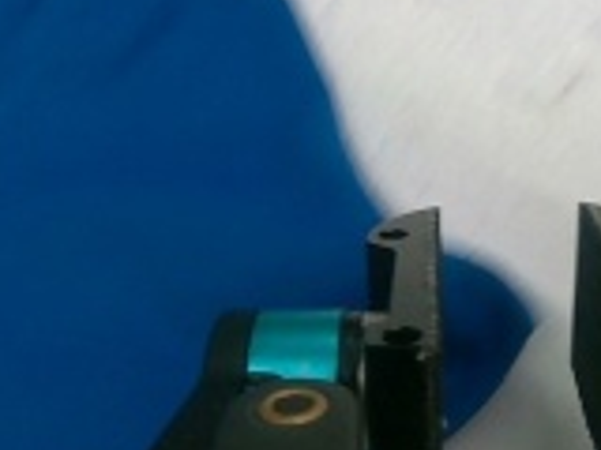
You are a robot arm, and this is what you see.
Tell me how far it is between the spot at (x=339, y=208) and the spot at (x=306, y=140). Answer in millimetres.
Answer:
approx 16mm
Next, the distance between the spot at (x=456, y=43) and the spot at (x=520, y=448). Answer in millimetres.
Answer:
Roughly 75mm.
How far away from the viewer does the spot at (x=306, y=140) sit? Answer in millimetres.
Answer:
Maybe 142mm.
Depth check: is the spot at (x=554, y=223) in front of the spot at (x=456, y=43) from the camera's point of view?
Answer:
Yes.
